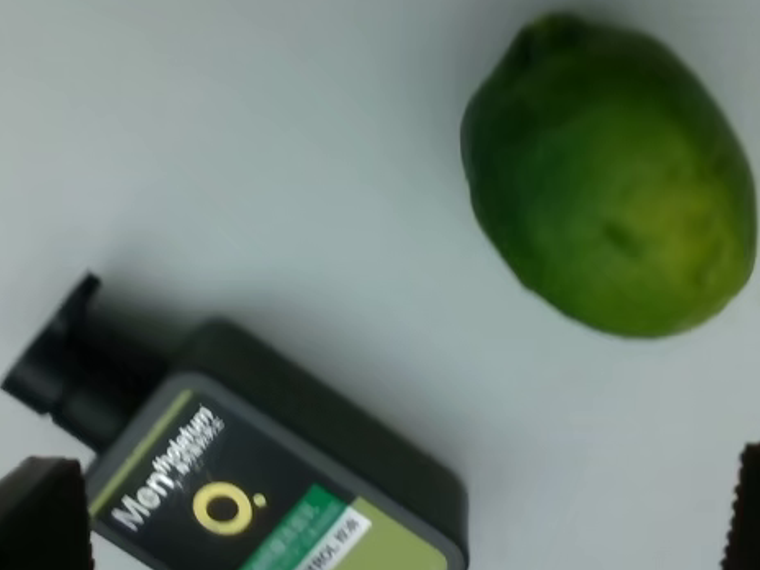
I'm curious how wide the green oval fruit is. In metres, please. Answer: ~0.062 meters
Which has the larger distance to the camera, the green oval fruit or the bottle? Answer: the bottle
